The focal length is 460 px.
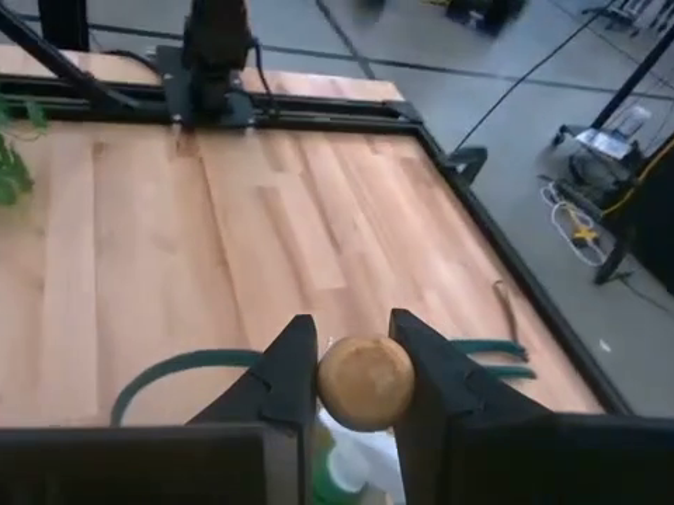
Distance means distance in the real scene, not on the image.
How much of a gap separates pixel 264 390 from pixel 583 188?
2.927 m

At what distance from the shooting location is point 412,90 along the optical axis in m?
2.902

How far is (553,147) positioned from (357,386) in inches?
126.75

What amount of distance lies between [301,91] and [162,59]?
0.238m

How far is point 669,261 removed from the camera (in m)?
2.253

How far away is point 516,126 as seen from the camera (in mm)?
2982

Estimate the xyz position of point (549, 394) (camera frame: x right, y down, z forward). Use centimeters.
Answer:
(23.9, 16.2, 53.1)

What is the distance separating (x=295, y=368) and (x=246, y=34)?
58.4 cm

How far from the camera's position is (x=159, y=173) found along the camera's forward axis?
567 millimetres

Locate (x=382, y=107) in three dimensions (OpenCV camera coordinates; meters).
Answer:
(0.079, -0.259, 0.821)

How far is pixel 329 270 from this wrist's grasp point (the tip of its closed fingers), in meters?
0.441

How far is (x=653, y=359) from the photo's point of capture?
6.292ft

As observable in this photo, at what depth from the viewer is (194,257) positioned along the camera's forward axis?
49.8 centimetres

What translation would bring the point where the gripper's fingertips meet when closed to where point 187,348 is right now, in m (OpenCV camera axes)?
(-0.146, 0.073, 0.316)

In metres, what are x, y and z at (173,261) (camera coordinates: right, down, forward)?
(-0.180, 0.010, 0.486)

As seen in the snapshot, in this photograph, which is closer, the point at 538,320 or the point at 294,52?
the point at 538,320

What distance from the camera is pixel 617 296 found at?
2119 millimetres

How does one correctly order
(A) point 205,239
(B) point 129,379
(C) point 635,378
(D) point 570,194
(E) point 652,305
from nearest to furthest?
(B) point 129,379 → (A) point 205,239 → (C) point 635,378 → (E) point 652,305 → (D) point 570,194

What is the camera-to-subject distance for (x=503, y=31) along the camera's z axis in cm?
423.1

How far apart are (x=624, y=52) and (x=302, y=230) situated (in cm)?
540.2

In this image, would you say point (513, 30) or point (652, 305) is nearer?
point (652, 305)

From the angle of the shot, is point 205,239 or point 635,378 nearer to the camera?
point 205,239

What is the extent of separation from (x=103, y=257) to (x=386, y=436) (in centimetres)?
35.8

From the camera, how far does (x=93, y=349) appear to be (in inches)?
15.57

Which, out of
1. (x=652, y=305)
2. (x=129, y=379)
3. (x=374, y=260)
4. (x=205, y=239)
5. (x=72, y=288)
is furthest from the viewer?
(x=652, y=305)

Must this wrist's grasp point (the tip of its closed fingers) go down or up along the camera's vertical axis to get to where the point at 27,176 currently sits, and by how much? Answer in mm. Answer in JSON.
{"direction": "up", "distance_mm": 103}

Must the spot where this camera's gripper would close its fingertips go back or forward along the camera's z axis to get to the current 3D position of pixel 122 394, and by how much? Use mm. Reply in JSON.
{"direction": "forward", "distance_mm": 163}
